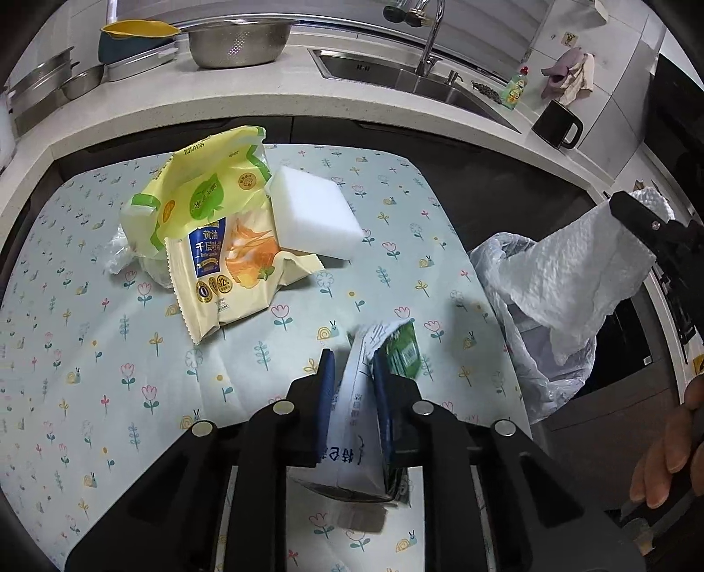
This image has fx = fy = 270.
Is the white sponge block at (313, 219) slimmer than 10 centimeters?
yes

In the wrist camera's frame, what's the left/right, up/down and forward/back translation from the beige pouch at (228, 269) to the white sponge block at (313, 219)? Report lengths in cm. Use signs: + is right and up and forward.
+7.4, +3.8, -0.2

